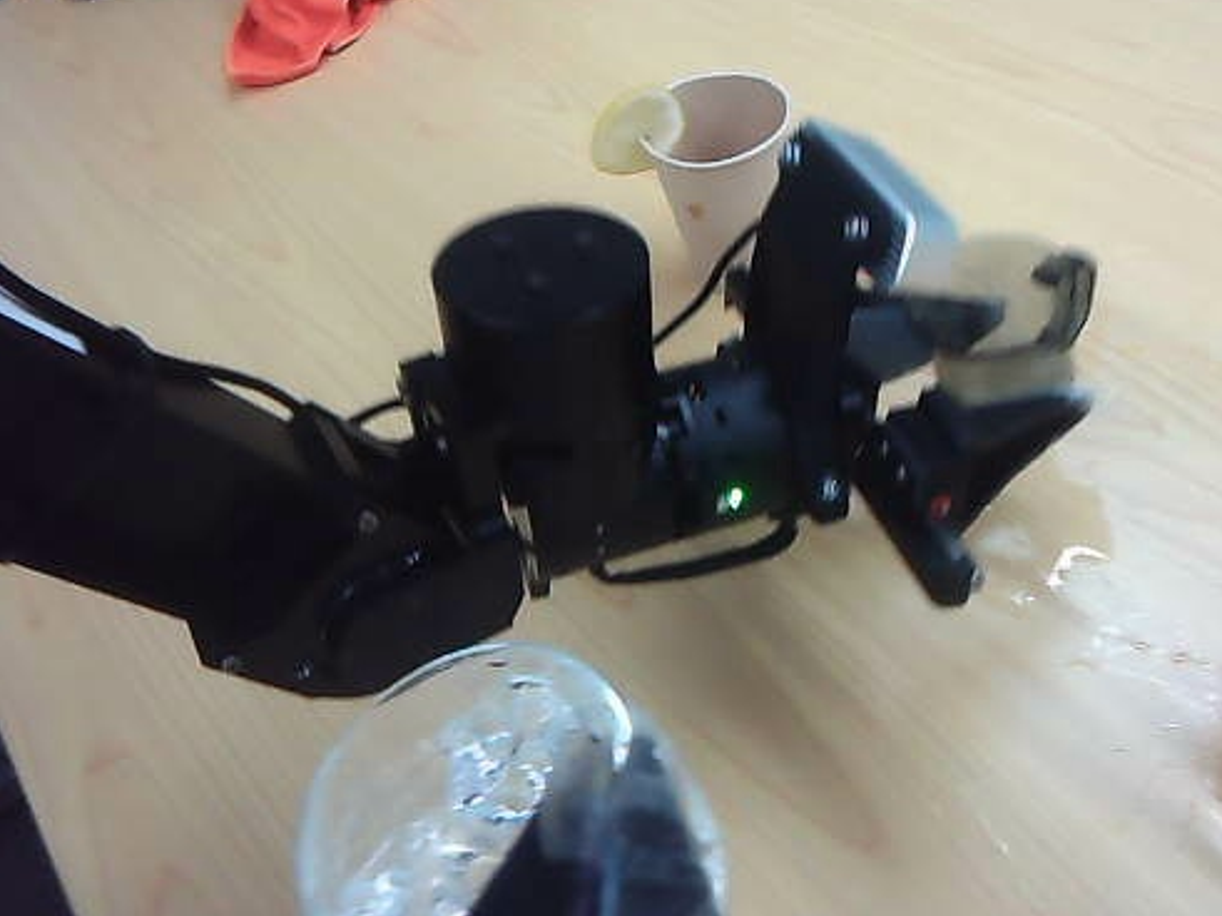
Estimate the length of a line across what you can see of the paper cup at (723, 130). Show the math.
Physical size ≈ 8.4 cm
Edge pixels: (679, 228), (751, 72)
Size in the image = √((751 - 679)² + (228 - 72)²) = 172 px
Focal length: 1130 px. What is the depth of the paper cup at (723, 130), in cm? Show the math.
Depth = focal length × physical size / size in the image = 1130 × 8.4 / 172 = 55.2 cm
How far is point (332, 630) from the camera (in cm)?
31.3
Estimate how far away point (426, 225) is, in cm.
66.6
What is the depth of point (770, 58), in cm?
73.3
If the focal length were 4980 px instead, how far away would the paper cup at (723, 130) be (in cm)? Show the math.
Depth = focal length × physical size / size in the image = 4980 × 8.4 / 172 = 243.2 cm
